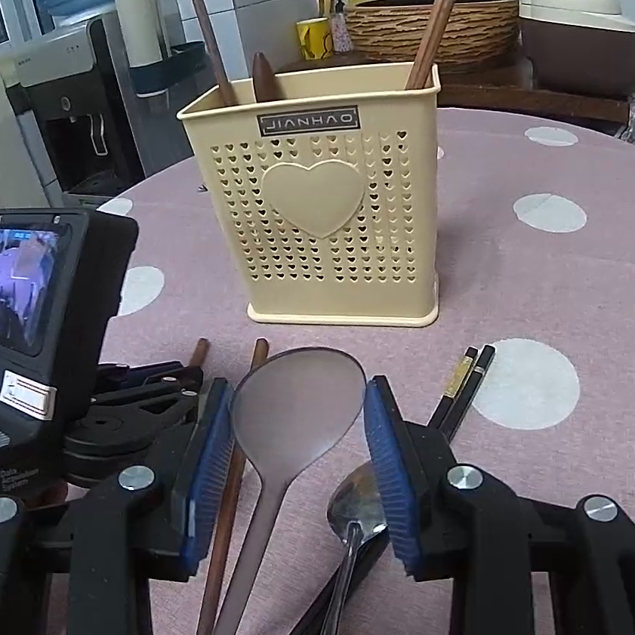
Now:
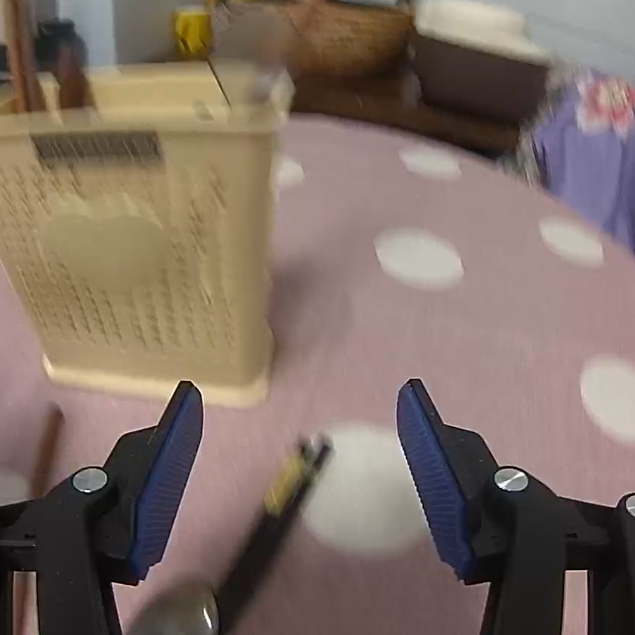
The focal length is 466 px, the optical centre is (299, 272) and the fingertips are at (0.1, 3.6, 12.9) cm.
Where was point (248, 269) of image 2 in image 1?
[426, 212]
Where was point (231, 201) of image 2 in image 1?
[413, 157]
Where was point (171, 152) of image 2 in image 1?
[366, 120]
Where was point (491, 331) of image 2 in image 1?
[615, 266]
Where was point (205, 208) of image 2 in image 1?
[393, 163]
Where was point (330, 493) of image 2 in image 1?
[494, 385]
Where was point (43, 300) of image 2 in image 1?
[257, 253]
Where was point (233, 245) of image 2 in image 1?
[415, 193]
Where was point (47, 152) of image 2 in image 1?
[269, 126]
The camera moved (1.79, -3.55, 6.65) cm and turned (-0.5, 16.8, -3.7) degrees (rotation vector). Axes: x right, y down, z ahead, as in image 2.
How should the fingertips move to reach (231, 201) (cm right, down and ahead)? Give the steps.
Same point in image 1: (413, 157)
Lens distortion: too large to triangulate
Depth by eye ~ 16.5 cm
Right of the camera = (x - centre x) * depth / focal length = (231 - 299) * 16.5 / 466 = -2.4 cm
Down from the camera = (y - centre y) * depth / focal length = (201 - 272) * 16.5 / 466 = -2.5 cm
Offset = (right, down, depth) - fingertips = (-2.4, -2.5, 16.5) - (0.1, 3.6, 12.9) = (-2.5, -6.1, 3.6) cm
Would closing now pinch that exact spot? no
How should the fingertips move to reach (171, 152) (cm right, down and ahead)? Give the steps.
Same point in image 1: (366, 120)
Lens distortion: too large to triangulate
Depth by eye ~ 15.2 cm
Right of the camera ~ -4.4 cm
Down from the camera ~ -4.1 cm
Offset = (right, down, depth) - fingertips = (-4.4, -4.1, 15.2) - (0.1, 3.6, 12.9) = (-4.5, -7.7, 2.3) cm
Would closing now pinch that exact spot? no
